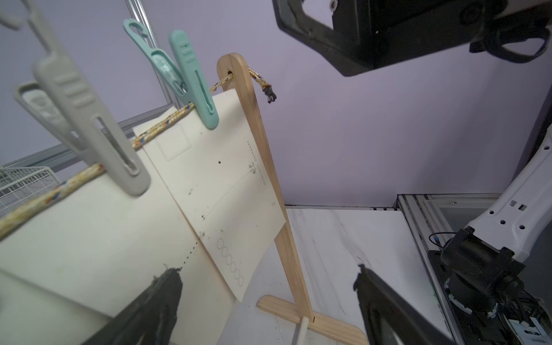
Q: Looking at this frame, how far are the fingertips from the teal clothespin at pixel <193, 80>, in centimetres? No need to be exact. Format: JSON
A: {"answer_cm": 12}
